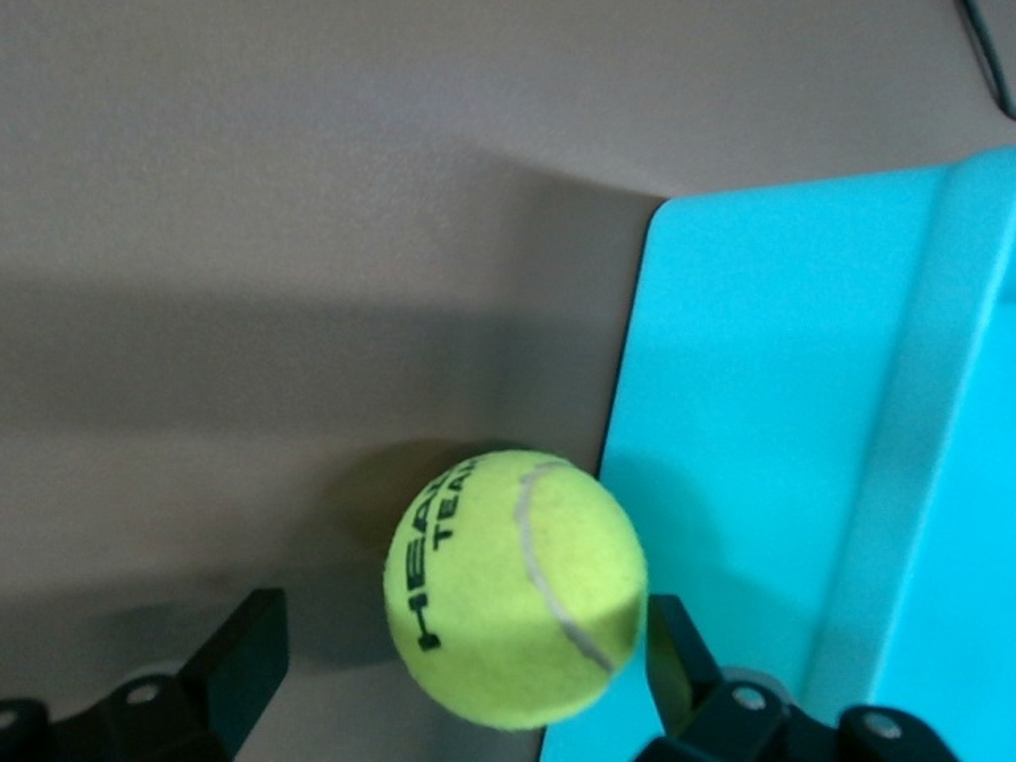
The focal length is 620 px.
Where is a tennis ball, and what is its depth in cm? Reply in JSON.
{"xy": [515, 588], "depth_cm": 13.3}
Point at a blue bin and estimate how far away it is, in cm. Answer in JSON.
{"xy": [794, 397], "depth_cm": 15.5}
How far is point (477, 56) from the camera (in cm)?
16.4
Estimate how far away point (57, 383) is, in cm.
12.6
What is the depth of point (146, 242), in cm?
13.0
